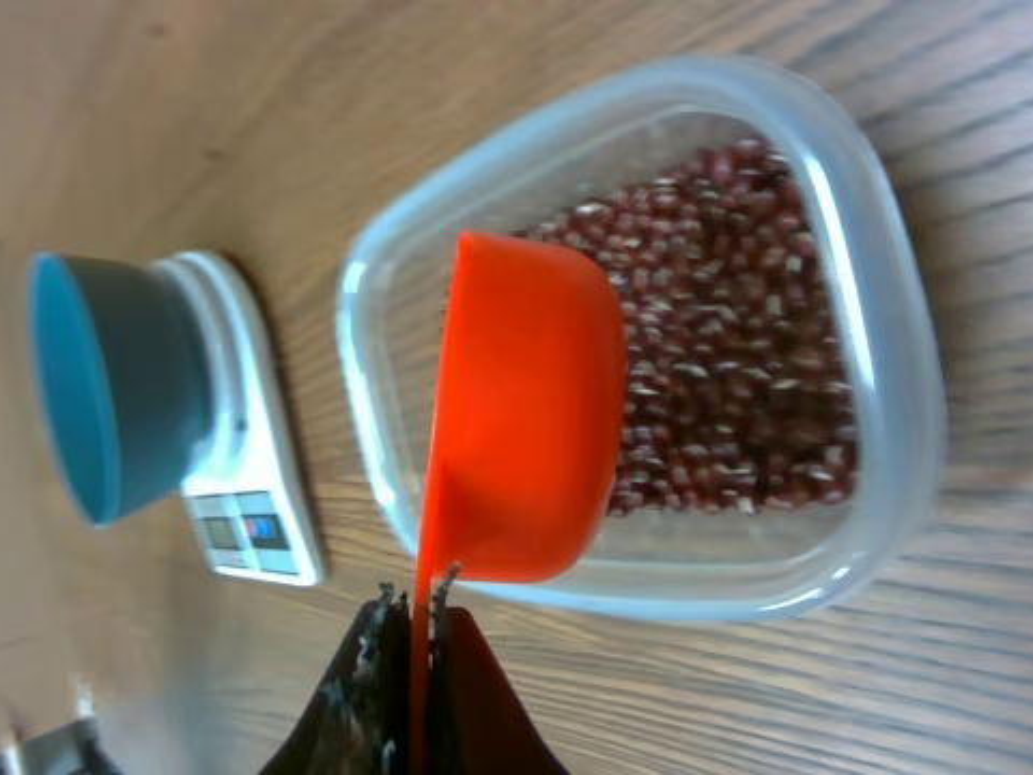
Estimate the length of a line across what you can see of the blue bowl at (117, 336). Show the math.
Physical size ~ 13.8 cm
Opposite edges: (100, 261), (146, 504)
Apparent size = sqrt((146 - 100)**2 + (504 - 261)**2) = 247 px
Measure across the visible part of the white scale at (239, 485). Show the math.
Physical size ~ 21.6 cm
Opposite edges: (187, 253), (264, 580)
Apparent size = sqrt((264 - 187)**2 + (580 - 253)**2) = 336 px
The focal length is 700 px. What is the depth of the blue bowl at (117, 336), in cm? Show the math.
Distance = focal length * physical size / apparent size = 700 * 13.8 / 247 = 39.1 cm
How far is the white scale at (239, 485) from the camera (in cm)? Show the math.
Distance = focal length * physical size / apparent size = 700 * 21.6 / 336 = 45.0 cm
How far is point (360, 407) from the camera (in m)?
0.231
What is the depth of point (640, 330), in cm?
20.1
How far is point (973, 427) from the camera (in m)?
0.166
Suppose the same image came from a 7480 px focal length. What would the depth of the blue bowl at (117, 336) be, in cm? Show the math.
Distance = focal length * physical size / apparent size = 7480 * 13.8 / 247 = 417.9 cm
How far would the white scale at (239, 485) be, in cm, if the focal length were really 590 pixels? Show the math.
Distance = focal length * physical size / apparent size = 590 * 21.6 / 336 = 37.9 cm
